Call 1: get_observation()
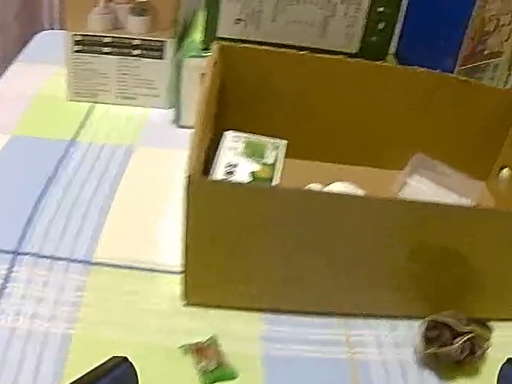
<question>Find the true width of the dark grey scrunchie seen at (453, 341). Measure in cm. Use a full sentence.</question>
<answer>Width-wise, the dark grey scrunchie seen at (453, 341) comes in at 5.5 cm.</answer>
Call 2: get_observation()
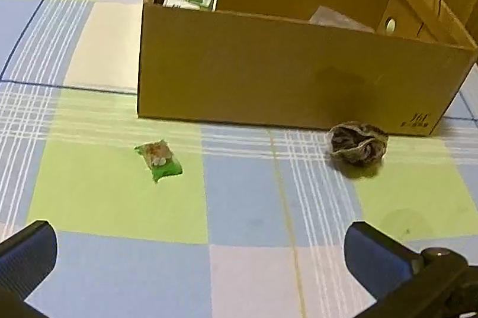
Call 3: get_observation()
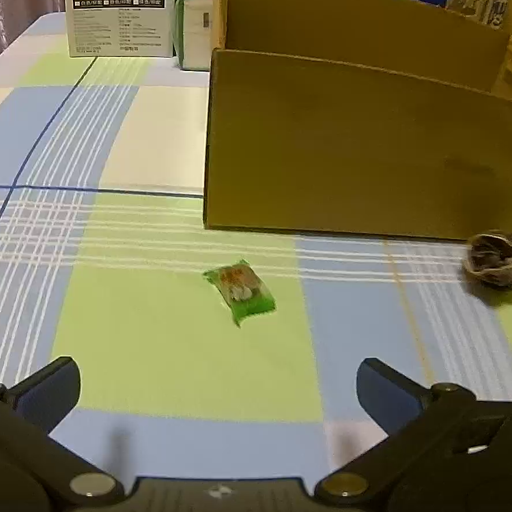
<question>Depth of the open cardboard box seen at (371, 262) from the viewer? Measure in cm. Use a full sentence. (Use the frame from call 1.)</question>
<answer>The open cardboard box seen at (371, 262) has a depth from the camera of 40.9 cm.</answer>
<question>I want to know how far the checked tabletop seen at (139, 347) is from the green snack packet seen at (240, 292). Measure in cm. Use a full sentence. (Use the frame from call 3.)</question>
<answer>From the checked tabletop seen at (139, 347) to the green snack packet seen at (240, 292) it is 6.5 cm.</answer>
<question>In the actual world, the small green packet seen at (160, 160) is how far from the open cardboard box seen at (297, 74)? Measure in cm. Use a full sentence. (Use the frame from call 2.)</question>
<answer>Taking depth into account, the small green packet seen at (160, 160) and the open cardboard box seen at (297, 74) are 14.5 cm apart.</answer>
